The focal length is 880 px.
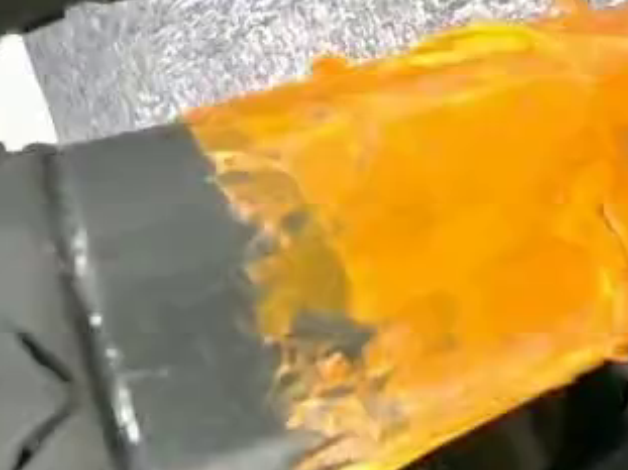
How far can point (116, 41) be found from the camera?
3.472 feet

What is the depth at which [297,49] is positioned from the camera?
84.3cm

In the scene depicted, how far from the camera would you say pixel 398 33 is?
0.745 metres

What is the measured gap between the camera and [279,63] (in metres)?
0.867
